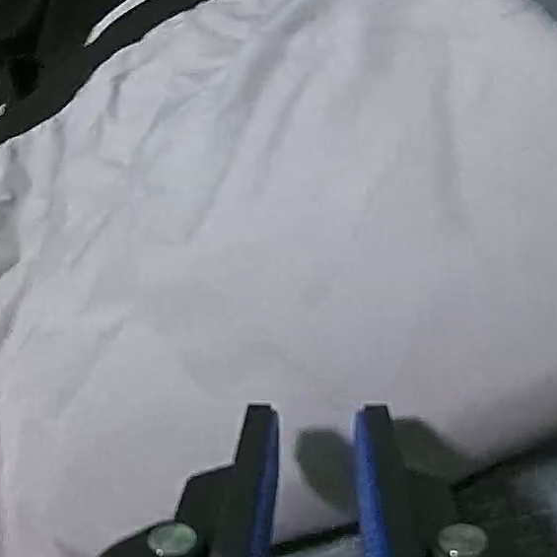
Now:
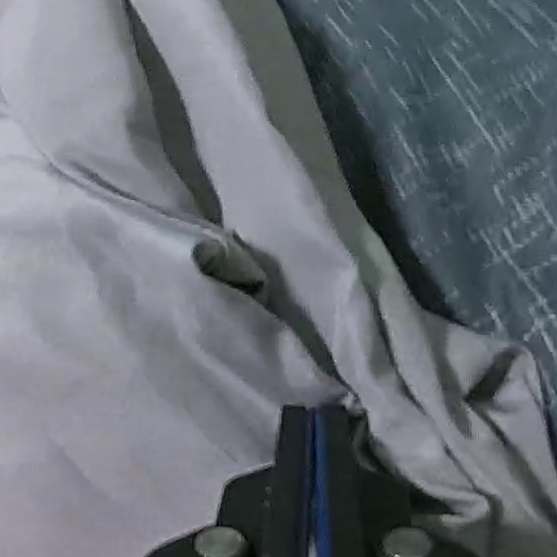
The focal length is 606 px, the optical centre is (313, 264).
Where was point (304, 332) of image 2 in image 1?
moved
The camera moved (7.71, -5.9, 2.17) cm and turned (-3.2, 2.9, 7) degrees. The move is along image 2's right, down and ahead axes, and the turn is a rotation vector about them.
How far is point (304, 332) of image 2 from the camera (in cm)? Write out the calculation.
Match in image 1: it moved, so can't triangulate
Estimated depth ≈ 13.6 cm
